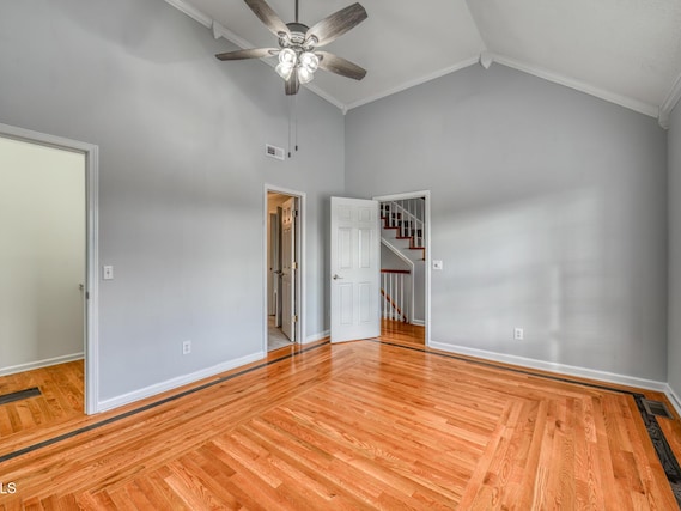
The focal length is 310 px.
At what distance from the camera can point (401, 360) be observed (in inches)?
146

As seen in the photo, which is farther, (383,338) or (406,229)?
(406,229)

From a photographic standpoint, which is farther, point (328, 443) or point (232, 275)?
point (232, 275)

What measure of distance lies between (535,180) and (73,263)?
5.38 meters

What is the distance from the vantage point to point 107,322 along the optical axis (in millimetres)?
2492

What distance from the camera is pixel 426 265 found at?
4.15m

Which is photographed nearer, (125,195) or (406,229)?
(125,195)

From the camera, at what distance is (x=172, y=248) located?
2.92 metres

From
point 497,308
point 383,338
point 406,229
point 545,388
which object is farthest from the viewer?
point 406,229

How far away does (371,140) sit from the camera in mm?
4700

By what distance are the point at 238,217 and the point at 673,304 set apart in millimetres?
4181

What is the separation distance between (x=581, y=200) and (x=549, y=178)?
37cm

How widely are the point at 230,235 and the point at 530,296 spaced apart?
11.2ft

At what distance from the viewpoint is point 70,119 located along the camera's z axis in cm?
232

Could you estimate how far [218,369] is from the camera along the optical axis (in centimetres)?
328

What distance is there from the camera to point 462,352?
391 cm

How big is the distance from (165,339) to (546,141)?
4391mm

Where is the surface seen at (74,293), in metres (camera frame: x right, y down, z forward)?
(-3.15, 0.46, 3.62)

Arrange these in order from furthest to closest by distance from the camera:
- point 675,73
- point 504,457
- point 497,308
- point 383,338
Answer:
point 383,338 > point 497,308 > point 675,73 > point 504,457

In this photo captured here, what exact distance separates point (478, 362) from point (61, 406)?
4090mm

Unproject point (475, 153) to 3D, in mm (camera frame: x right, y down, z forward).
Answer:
(1655, -1245, 3820)

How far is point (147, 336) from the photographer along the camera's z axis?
2.75 metres

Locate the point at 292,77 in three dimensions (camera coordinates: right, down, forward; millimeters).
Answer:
(-443, -1637, 2839)
